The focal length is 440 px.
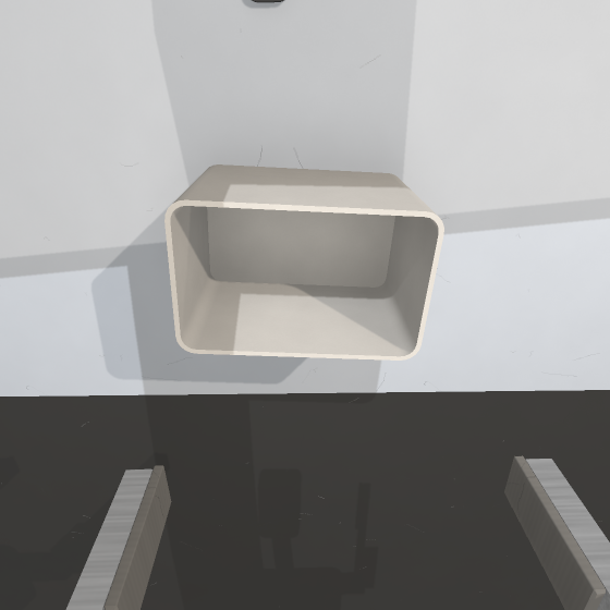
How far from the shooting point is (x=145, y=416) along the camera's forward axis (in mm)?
330

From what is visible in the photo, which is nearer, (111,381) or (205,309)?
(205,309)

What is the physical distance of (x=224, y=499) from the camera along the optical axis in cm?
37.3

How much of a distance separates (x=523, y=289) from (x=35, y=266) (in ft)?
1.019

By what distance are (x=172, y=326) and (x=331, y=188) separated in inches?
5.94

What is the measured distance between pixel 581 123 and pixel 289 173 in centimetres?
16.3

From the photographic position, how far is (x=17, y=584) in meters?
0.422

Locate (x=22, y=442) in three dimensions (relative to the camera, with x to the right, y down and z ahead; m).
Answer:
(-0.219, 0.107, 0.340)

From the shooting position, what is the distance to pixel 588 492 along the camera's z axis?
0.377m

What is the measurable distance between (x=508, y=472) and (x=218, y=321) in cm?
28.4

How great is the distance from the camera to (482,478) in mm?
367

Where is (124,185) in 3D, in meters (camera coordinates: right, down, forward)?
(-0.103, -0.068, 0.251)

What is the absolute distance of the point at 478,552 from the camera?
412 mm

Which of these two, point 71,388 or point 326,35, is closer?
point 326,35

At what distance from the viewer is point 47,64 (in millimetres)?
223

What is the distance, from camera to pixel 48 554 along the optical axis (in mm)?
403

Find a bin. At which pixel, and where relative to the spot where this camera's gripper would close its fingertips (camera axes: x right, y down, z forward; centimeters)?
(301,264), offset (-1.1, -6.9, 16.2)

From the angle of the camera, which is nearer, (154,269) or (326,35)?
(326,35)
